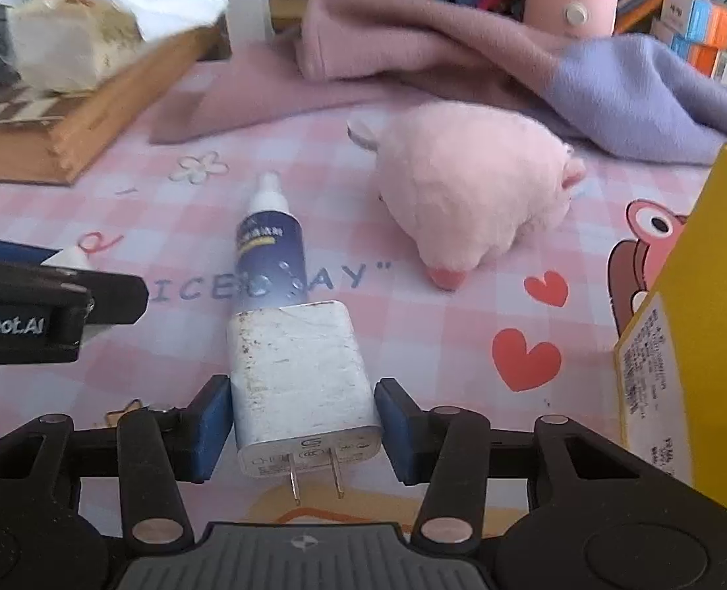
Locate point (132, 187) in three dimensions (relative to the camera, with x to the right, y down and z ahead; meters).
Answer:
(-0.153, -0.072, 0.299)

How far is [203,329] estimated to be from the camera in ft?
0.740

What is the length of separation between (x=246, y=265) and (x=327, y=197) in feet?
0.312

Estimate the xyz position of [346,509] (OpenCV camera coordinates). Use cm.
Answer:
(-0.5, 8.0, 17.3)

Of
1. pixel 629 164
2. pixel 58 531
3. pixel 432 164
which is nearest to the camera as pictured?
pixel 58 531

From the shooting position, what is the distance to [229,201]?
11.29 inches

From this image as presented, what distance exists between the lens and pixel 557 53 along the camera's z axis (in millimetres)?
301

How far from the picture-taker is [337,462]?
0.130 meters

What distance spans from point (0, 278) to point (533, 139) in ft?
0.732

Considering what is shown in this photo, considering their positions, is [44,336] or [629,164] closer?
[44,336]

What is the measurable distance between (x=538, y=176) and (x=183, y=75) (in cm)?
35.2

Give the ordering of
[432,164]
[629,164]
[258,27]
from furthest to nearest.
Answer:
[258,27] → [629,164] → [432,164]

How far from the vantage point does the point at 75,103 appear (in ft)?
0.949

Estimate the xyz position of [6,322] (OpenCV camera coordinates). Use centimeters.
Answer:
(-7.7, 0.7, 8.7)

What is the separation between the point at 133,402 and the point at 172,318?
49mm

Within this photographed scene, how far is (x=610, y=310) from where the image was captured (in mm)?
236

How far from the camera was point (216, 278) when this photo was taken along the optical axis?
24.6 cm

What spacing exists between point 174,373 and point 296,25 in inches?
13.44

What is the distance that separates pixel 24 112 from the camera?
11.36 inches

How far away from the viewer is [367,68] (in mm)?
328

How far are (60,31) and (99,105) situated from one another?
69 mm

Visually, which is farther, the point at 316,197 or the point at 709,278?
the point at 316,197

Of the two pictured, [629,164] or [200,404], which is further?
[629,164]
